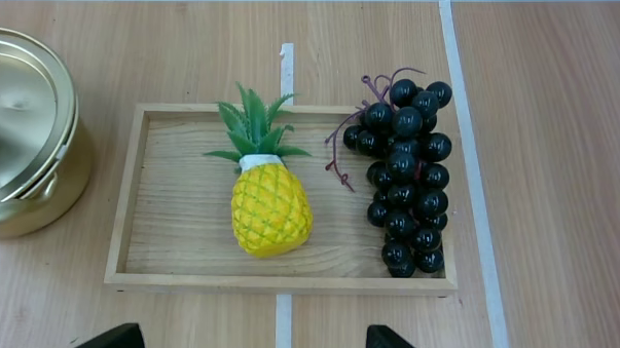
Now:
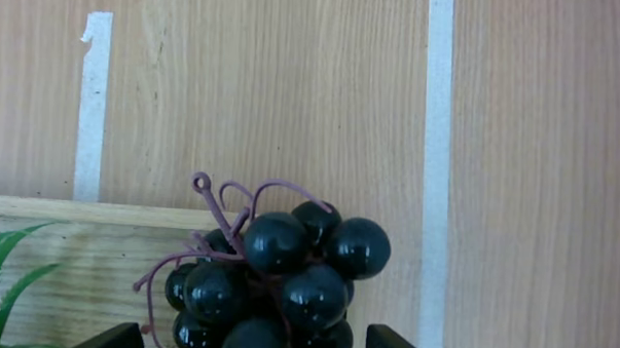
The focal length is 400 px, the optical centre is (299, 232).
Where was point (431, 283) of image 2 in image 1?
[468, 148]
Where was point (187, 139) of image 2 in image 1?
[335, 91]
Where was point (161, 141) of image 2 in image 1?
[322, 92]
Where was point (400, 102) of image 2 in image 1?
[437, 72]
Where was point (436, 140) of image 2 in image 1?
[457, 86]
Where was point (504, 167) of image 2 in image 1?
[494, 96]
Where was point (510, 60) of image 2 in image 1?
[486, 53]
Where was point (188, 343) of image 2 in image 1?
[367, 138]
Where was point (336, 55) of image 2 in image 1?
[403, 55]
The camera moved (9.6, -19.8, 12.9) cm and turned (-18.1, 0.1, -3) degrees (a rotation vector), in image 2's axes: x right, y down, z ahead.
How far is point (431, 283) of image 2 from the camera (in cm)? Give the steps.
Same point in image 1: (468, 148)
Lens distortion: small
Without the rotation = (468, 148) rotated by (18.1, -0.1, 3) degrees = (497, 12)
Parallax in y = 12 - 283 = -271 px
Pixels from centre = 12 - 232 = -220 px
Depth = (focal length · move down - pixels from centre · move ahead) / parallax = (400 · (-19.8) - (-220) · 12.9) / (-271) = (-7920 - (-2838)) / (-271) = -5082 / (-271) = 18.8 cm
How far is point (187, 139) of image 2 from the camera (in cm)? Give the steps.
Same point in image 1: (335, 91)
Lens distortion: small
Without the rotation = (335, 91) rotated by (18.1, -0.1, 3) degrees = (353, -72)
Parallax in y = -72 - 139 = -211 px
Pixels from centre = -72 - 232 = -304 px
Depth = (focal length · move down - pixels from centre · move ahead) / parallax = (400 · (-19.8) - (-304) · 12.9) / (-211) = (-7920 - (-3921.6)) / (-211) = -3998.4 / (-211) = 18.9 cm
